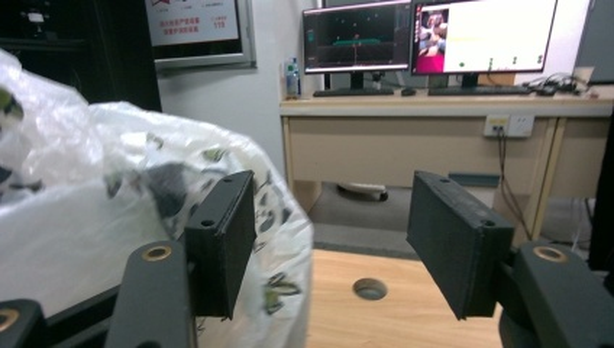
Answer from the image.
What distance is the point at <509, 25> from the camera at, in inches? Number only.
56.9

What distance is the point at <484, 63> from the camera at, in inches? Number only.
60.4

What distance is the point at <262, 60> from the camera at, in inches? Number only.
58.5

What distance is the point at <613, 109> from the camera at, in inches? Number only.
45.4

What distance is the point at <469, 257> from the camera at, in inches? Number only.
2.9

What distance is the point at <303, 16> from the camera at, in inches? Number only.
69.1

